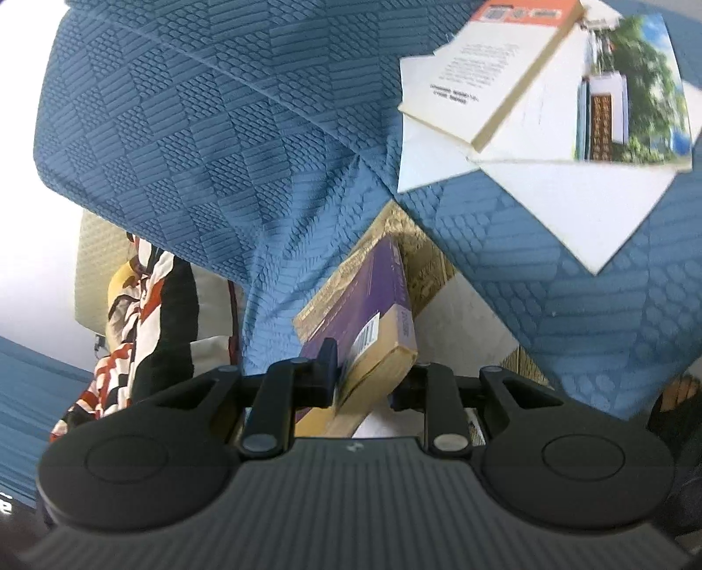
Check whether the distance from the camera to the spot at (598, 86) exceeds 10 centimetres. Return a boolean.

True

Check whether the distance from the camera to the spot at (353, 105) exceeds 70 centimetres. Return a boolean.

False

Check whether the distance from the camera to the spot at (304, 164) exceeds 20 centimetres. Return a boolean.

True

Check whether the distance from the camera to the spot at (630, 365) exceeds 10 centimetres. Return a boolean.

True

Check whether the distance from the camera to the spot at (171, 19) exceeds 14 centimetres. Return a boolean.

True

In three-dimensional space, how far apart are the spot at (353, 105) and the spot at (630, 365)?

366 millimetres.

